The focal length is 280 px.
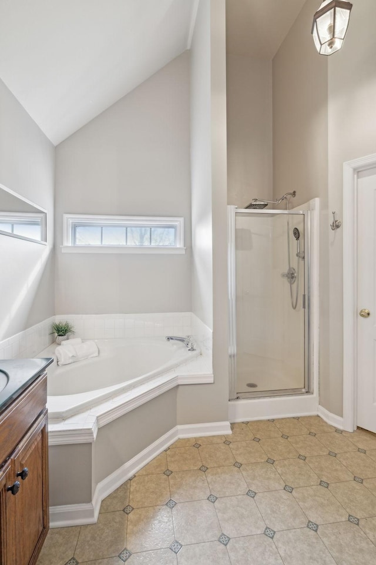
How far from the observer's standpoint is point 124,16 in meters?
2.11

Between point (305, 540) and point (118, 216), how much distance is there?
2.91m

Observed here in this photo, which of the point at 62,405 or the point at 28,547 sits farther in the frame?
the point at 62,405

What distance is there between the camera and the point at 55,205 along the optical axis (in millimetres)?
2945

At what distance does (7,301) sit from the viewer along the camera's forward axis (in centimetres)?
201

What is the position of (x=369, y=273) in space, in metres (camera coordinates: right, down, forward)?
(1.39, -0.07, 2.16)

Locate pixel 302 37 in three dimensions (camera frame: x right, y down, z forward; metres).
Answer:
(1.13, -2.40, 2.77)

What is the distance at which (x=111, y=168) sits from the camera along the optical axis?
3.05m

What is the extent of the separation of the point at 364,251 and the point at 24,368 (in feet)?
7.70

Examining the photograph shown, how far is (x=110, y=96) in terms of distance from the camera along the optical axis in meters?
2.85

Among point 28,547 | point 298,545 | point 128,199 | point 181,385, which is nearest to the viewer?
point 28,547

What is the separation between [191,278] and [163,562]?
2.32 metres

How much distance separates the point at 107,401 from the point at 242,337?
1290 mm

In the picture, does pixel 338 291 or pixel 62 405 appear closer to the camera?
pixel 62 405

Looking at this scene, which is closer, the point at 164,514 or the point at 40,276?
the point at 164,514

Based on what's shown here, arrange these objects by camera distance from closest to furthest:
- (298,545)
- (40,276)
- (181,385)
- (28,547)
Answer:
(28,547), (298,545), (181,385), (40,276)

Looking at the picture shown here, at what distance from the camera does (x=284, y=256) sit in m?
2.65

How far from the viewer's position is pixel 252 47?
3.25 meters

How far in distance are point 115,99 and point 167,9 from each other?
0.91 meters

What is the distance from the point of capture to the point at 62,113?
251cm

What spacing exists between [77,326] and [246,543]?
2356 millimetres

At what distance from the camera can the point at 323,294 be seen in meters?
2.46

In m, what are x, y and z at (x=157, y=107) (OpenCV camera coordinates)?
(-0.34, -1.94, 3.13)
